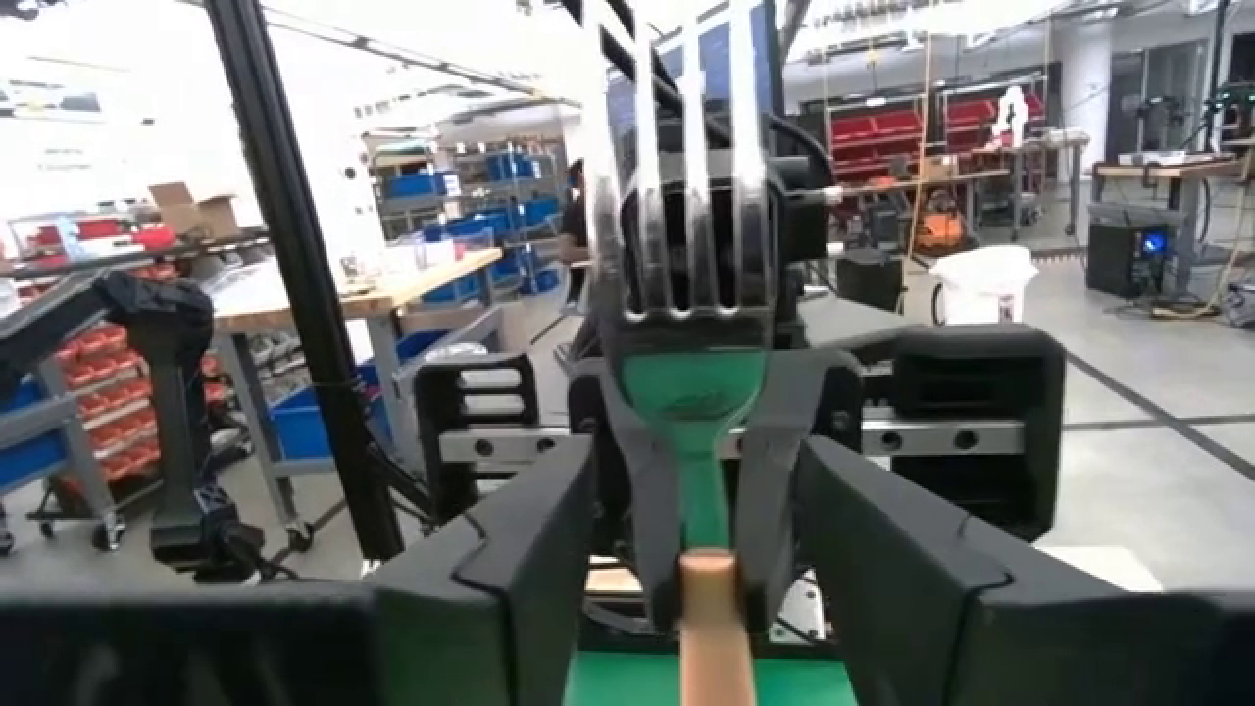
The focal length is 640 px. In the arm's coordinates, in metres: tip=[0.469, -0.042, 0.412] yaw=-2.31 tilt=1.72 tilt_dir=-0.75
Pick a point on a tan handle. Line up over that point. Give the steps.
Tan handle: pixel (716, 663)
Going straight down, the gripper lands at: (688, 462)
Error right in the image ≈ 0.001 m
Error up in the image ≈ -0.003 m
Image right, in the arm's axes = (cos(yaw), sin(yaw)) = (cos(-2.31), sin(-2.31)) = (-0.674, -0.739)
Image up, in the arm's axes = (-sin(yaw), cos(yaw)) = (0.739, -0.674)
Move = error right * image right + error up * image up = 0.001 * (-0.674, -0.739) + (-0.003) * (0.739, -0.674) = (-0.003, 0.001) m
New position = tip + move = (0.469, -0.042) + (-0.003, 0.001) = (0.466, -0.041) m
Length of the move = sqrt((-0.003)^2 + 0.001^2) = 0.003 m
Lined up already (within 0.02 m)? 0.003 < 0.02, so yes
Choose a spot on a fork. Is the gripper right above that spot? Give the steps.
Fork: pixel (687, 352)
Going straight down, the gripper lands at: (688, 462)
Error right in the image ≈ 0.002 m
Error up in the image ≈ 0.001 m
Image right, in the arm's axes = (cos(yaw), sin(yaw)) = (cos(-2.31), sin(-2.31)) = (-0.674, -0.739)
Image up, in the arm's axes = (-sin(yaw), cos(yaw)) = (0.739, -0.674)
Move = error right * image right + error up * image up = 0.002 * (-0.674, -0.739) + 0.001 * (0.739, -0.674) = (-0.001, -0.002) m
New position = tip + move = (0.469, -0.042) + (-0.001, -0.002) = (0.468, -0.044) m
Length of the move = sqrt((-0.001)^2 + (-0.002)^2) = 0.002 m
Lined up (within 0.02 m)? 0.002 < 0.02, so yes
